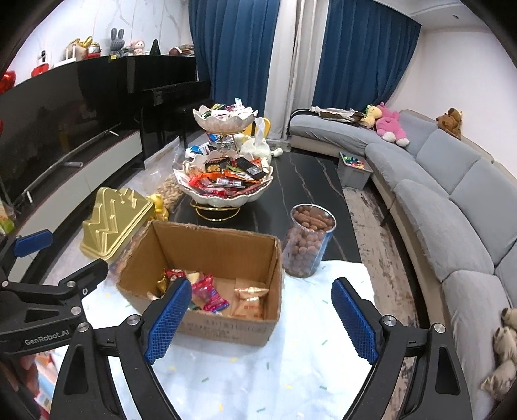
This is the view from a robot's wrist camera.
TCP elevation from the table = 26.8 cm
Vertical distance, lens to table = 38.1 cm
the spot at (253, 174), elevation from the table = 12.1 cm
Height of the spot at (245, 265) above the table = 6.7 cm
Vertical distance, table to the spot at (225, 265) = 5.8 cm
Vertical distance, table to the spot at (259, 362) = 0.0 cm
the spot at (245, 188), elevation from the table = 9.7 cm
